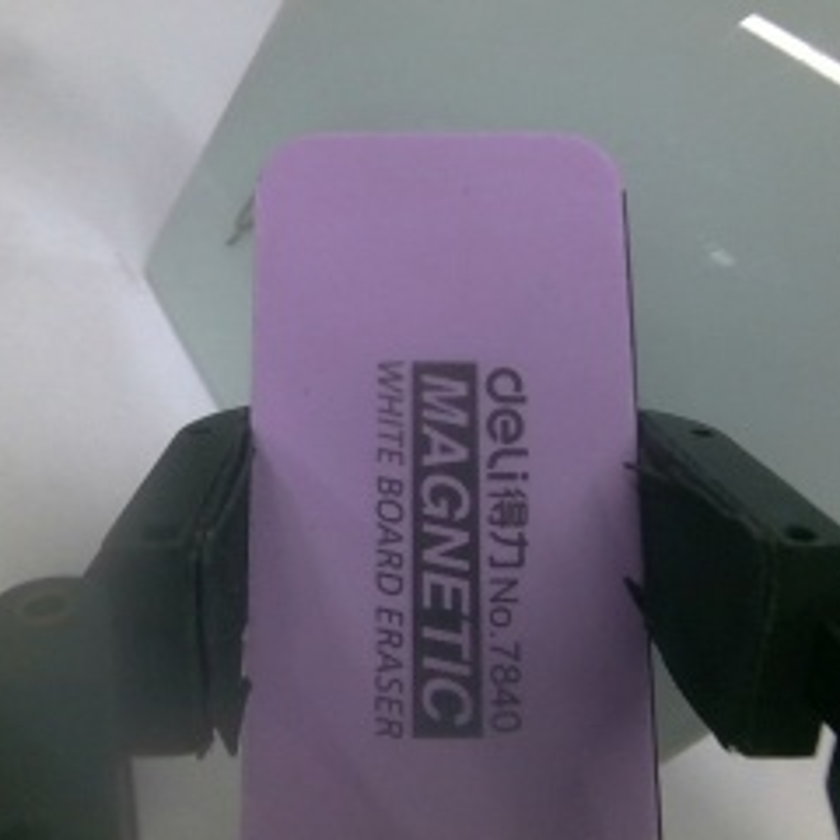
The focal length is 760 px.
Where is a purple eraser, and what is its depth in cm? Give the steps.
Position in the image: (449, 712)
Edge pixels: (253, 486), (631, 486)
Size in the image = 631 - 253 = 378 px
Actual size: about 4.1 cm
Distance from the camera = focal length * actual size / size in the image = 760 * 4.1 / 378 = 8.2 cm
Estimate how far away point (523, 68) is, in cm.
16.9
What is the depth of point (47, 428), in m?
0.218
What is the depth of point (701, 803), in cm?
19.8
